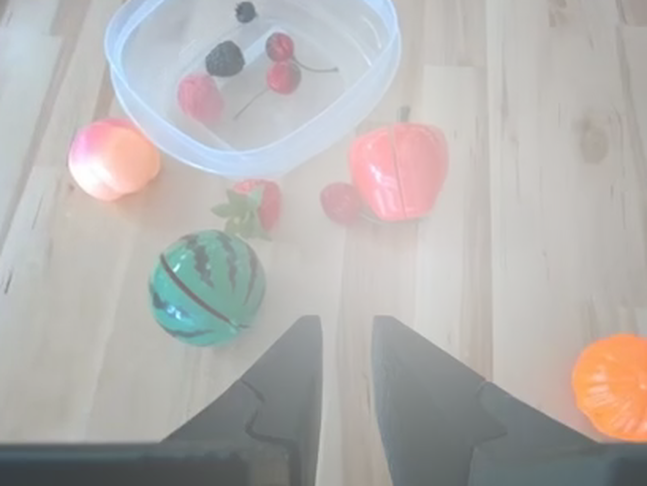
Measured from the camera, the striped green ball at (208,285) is 24.9 centimeters away.
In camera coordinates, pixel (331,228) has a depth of 31.9 centimeters.
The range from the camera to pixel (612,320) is 28.8 centimeters.
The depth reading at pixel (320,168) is 33.6 centimeters.
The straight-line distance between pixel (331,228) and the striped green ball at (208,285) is 9.8 centimeters.
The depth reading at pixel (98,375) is 29.1 centimeters.
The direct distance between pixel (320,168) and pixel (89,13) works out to 23.8 centimeters.
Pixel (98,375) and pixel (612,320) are 29.3 centimeters apart.
